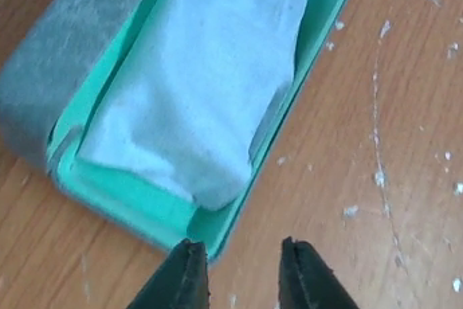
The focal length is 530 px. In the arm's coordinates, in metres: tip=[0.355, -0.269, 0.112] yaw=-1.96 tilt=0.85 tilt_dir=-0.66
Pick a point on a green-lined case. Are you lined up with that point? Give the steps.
Green-lined case: pixel (57, 75)
Spot straight below the gripper: (162, 283)
Offset right in the picture ≈ -0.038 m
Offset up in the picture ≈ 0.043 m
Picture right, in the arm's axes = (cos(yaw), sin(yaw)) = (cos(-1.96), sin(-1.96)) = (-0.379, -0.925)
Picture up, in the arm's axes = (-sin(yaw), cos(yaw)) = (0.925, -0.379)
Move = offset right × picture right + offset up × picture up = -0.038 × (-0.379, -0.925) + 0.043 × (0.925, -0.379) = (0.054, 0.019) m
Goal = tip + move = (0.355, -0.269) + (0.054, 0.019) = (0.409, -0.250) m
Length of the move = √(0.054² + 0.019²) = 0.057 m
Lined up (within 0.02 m)? 0.057 ≥ 0.02, so no
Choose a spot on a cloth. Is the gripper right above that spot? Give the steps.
Cloth: pixel (184, 114)
Spot straight below the gripper: (162, 283)
Offset right in the picture ≈ 0.000 m
Offset up in the picture ≈ 0.054 m
Picture right, in the arm's axes = (cos(yaw), sin(yaw)) = (cos(-1.96), sin(-1.96)) = (-0.379, -0.925)
Picture up, in the arm's axes = (-sin(yaw), cos(yaw)) = (0.925, -0.379)
Move = offset right × picture right + offset up × picture up = 0.000 × (-0.379, -0.925) + 0.054 × (0.925, -0.379) = (0.050, -0.020) m
Goal = tip + move = (0.355, -0.269) + (0.050, -0.020) = (0.405, -0.289) m
Length of the move = √(0.050² + (-0.020)²) = 0.054 m
Lined up (within 0.02 m)? 0.054 ≥ 0.02, so no
